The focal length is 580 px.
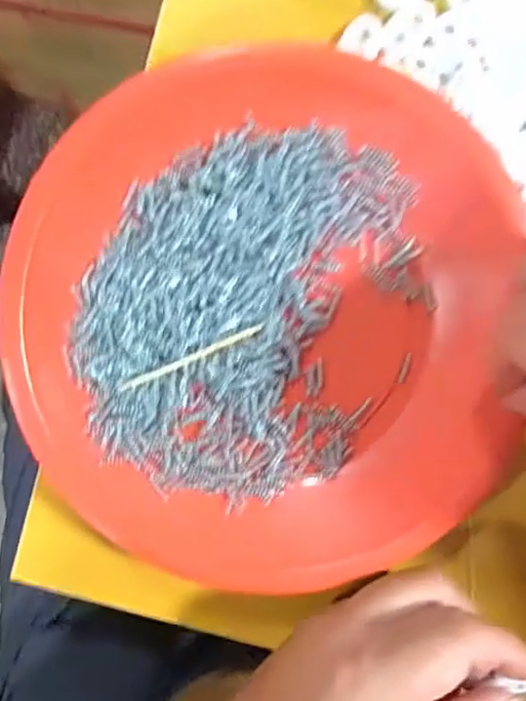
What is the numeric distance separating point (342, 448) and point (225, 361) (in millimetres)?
60

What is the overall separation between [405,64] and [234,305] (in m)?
0.115

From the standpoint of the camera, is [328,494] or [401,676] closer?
[401,676]

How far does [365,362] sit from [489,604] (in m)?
0.117

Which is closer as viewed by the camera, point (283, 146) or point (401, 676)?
point (401, 676)

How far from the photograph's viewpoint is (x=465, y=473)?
0.223 meters

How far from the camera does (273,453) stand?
0.234 m

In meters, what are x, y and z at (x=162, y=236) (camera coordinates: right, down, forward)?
(-0.039, -0.044, 0.225)

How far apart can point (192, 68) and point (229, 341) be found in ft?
0.327

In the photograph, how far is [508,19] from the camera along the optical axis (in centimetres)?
22.6

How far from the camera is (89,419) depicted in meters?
0.221

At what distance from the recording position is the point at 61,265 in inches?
8.54

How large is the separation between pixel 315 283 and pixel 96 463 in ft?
0.360

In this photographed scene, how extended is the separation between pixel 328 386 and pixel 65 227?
0.118 meters

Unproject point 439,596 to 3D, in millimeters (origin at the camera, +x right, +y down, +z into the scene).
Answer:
(63, 87, 205)

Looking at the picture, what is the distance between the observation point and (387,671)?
7.27 inches

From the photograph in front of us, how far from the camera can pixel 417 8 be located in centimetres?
22.6

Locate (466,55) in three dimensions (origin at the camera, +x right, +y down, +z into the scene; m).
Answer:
(0.079, -0.114, 0.227)

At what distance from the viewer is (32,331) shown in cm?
21.3

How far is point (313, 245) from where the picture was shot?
0.754ft
